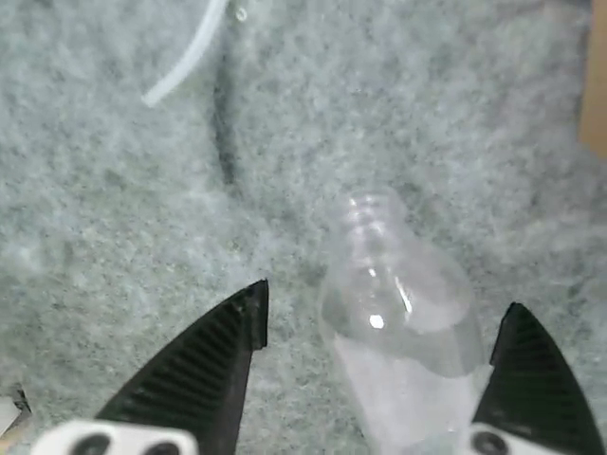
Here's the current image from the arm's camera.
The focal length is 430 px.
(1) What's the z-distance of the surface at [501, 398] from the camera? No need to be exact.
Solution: 9 centimeters
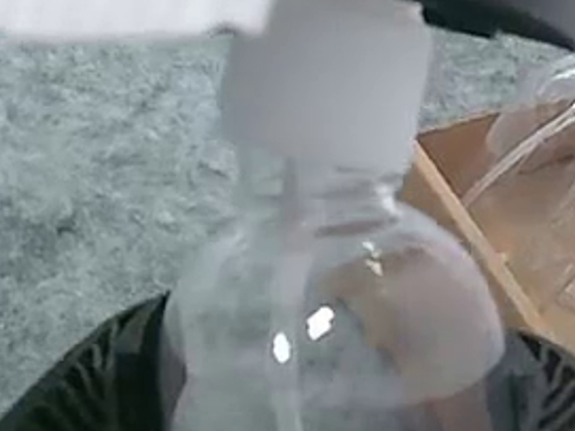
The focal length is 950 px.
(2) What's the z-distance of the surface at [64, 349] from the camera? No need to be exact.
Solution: 24 centimeters
